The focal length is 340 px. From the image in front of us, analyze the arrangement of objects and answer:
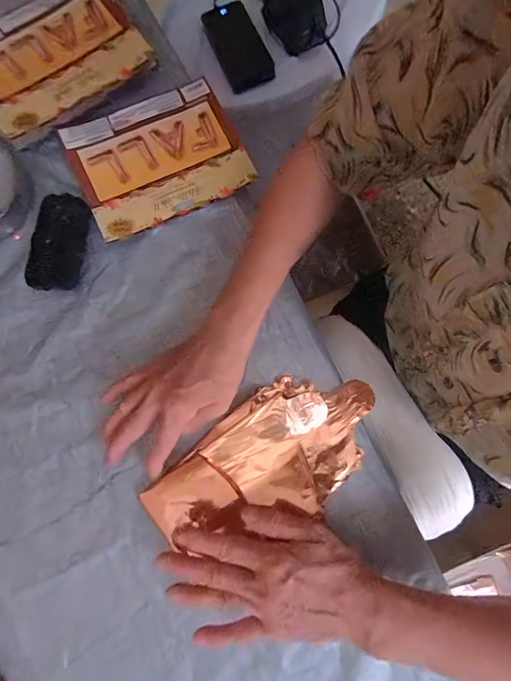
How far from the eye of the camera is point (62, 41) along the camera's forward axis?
433mm

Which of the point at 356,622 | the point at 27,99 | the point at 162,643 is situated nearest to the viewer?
the point at 356,622

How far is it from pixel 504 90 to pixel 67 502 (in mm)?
484

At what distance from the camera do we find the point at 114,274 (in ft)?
1.324

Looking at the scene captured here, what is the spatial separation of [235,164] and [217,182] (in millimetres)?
31

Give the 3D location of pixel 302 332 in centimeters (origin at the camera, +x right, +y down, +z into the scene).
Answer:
(5.5, -0.8, 37.8)

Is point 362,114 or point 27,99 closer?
point 362,114

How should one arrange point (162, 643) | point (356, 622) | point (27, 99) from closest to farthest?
point (356, 622)
point (162, 643)
point (27, 99)

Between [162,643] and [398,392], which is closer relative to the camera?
[162,643]

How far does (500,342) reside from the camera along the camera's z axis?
0.761 feet

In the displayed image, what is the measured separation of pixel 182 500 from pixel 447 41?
1.333 feet

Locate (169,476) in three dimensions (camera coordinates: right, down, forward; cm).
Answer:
(-8.5, 13.8, 34.2)

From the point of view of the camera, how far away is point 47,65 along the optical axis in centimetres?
42.7

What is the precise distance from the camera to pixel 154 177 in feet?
1.363

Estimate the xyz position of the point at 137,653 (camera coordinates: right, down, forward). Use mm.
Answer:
(-112, 301, 322)

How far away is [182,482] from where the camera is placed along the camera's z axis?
1.109ft

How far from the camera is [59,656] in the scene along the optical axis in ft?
1.055

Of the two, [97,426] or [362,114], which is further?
[97,426]

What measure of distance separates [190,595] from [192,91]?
557mm

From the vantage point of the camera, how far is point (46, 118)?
0.417 meters

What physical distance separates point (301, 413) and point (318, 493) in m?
0.081

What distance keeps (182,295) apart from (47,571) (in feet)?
1.012

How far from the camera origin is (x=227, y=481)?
13.02 inches
